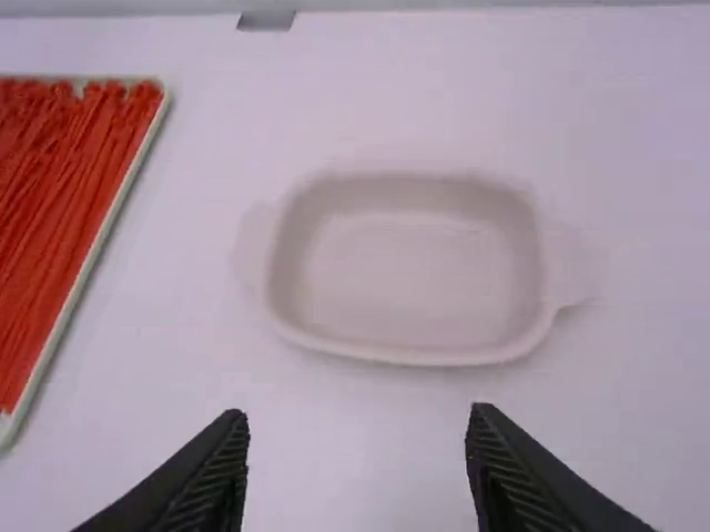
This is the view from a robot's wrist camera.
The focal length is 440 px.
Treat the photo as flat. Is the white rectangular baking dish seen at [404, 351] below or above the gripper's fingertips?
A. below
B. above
B. above
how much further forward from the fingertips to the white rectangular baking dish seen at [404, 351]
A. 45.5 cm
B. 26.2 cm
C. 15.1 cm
C. 15.1 cm
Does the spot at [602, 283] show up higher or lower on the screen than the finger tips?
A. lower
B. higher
B. higher
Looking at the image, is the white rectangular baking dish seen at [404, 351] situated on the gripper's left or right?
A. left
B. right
B. right
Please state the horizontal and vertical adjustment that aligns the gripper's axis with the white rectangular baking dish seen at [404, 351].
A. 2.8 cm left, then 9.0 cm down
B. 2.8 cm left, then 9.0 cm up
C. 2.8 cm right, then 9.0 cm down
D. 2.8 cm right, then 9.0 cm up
C. 2.8 cm right, then 9.0 cm down
